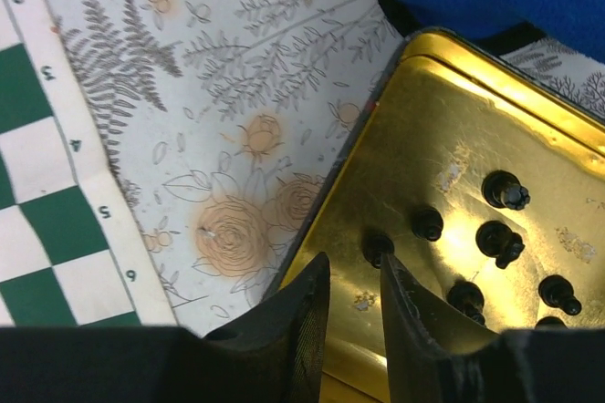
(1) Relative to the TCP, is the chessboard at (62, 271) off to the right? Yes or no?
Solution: no
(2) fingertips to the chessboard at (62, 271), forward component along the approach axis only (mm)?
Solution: 33
